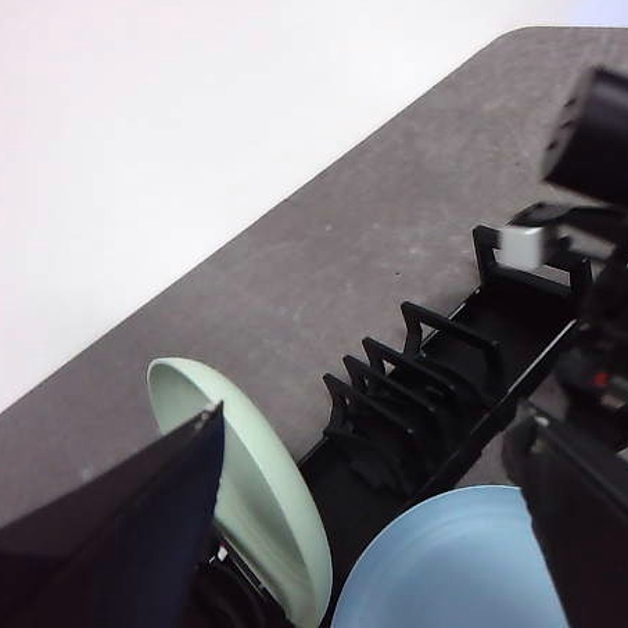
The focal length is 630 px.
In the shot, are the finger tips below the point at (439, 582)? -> No
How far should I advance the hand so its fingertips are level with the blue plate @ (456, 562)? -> About 232 millimetres
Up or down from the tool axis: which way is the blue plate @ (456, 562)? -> Down
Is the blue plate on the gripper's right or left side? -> Right
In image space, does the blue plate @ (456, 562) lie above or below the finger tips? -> Below
